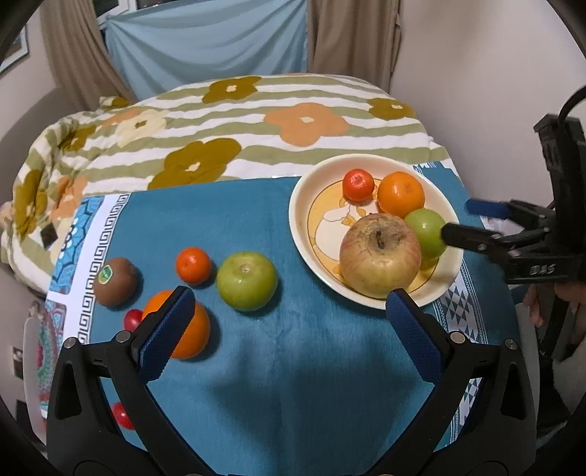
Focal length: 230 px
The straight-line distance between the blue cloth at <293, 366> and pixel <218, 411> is 8.2 cm.
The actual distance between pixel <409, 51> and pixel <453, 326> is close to 129.4 cm.
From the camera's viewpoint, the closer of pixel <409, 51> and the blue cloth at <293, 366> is the blue cloth at <293, 366>.
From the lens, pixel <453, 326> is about 17.6 cm away.
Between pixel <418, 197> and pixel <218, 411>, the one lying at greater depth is pixel <418, 197>.
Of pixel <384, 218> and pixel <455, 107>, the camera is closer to pixel <384, 218>.
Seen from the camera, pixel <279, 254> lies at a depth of 23.1 cm.
